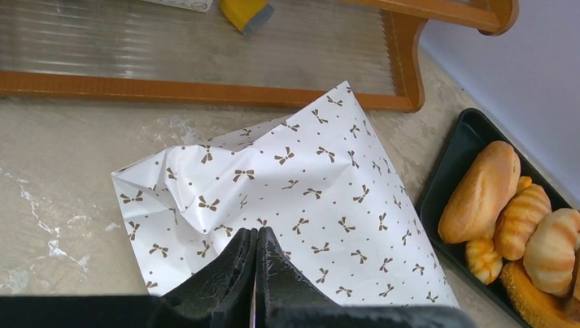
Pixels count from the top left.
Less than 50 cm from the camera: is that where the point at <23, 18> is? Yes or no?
yes

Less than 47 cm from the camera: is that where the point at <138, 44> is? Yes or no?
yes

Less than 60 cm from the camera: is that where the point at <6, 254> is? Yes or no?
yes

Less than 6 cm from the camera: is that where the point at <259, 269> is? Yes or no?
no

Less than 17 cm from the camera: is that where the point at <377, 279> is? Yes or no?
no

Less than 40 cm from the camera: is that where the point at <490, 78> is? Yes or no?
no

